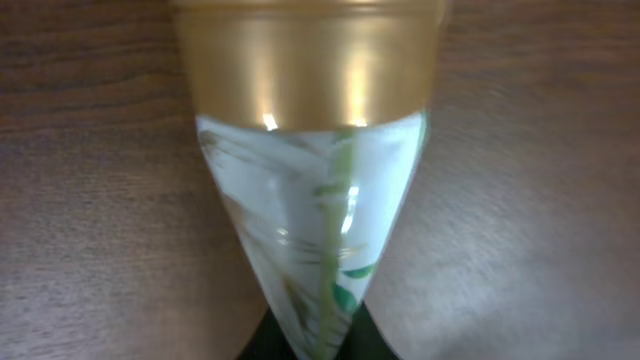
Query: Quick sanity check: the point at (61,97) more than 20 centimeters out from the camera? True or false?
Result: false
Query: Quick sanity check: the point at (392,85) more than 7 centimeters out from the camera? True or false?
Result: true
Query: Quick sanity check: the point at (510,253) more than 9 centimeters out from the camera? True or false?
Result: true
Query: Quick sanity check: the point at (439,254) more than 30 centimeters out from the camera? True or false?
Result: false
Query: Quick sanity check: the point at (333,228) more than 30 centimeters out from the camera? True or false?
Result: false
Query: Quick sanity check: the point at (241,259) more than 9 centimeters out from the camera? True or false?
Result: true
